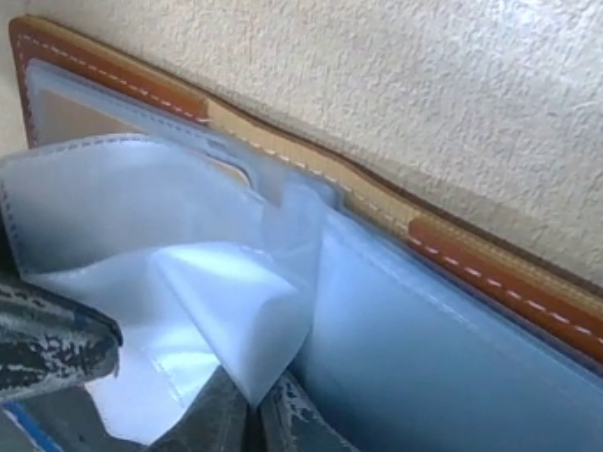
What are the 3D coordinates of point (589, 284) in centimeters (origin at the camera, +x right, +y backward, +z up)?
(3.5, -9.5, -0.7)

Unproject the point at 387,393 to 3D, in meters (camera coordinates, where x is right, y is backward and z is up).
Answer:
(0.013, -0.119, -0.026)

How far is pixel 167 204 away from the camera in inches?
5.26

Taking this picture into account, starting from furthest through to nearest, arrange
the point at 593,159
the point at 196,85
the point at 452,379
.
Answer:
the point at 196,85
the point at 452,379
the point at 593,159

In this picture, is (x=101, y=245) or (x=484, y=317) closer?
(x=484, y=317)

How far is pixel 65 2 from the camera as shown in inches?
5.77

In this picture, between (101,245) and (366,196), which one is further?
(101,245)

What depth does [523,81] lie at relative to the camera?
3.54 inches

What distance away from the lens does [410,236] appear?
0.109 metres

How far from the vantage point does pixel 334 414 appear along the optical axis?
12.8 cm

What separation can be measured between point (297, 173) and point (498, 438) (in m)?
0.049

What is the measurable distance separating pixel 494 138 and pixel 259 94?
4.1cm

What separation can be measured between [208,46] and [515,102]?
54 millimetres

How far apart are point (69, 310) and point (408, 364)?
5.6cm

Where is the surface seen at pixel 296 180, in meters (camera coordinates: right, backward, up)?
(-0.001, -0.119, 0.007)

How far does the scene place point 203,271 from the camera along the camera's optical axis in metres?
0.130

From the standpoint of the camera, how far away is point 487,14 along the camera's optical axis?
0.294 feet

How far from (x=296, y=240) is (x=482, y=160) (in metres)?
0.035

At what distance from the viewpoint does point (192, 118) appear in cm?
13.2

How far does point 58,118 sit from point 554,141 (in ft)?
0.340

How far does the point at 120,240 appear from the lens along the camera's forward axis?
0.134m

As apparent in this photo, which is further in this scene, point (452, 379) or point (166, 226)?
point (166, 226)

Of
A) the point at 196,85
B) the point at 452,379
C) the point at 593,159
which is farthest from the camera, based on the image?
the point at 196,85
